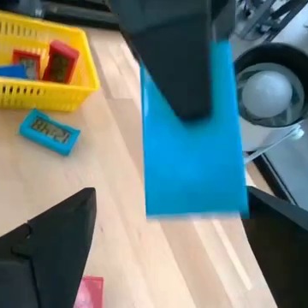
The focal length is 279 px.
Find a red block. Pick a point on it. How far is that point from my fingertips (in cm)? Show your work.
Where the fingertips would meet: at (172, 200), depth ≈ 10.9 cm
Red block: at (61, 62), depth ≈ 35.1 cm
Ahead = object depth - fingertip depth = 35.1 - 10.9 = 24.2 cm
Right of the fingertips ≈ -11.7 cm
Down from the fingertips ≈ -13.4 cm
Distance = sqrt(ahead^2 + right^2 + down^2) = sqrt(24.2^2 + (-11.7)^2 + (-13.4)^2) = 30.0 cm
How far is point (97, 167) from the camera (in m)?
0.34
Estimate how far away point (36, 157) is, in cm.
31.5
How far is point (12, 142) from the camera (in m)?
0.31
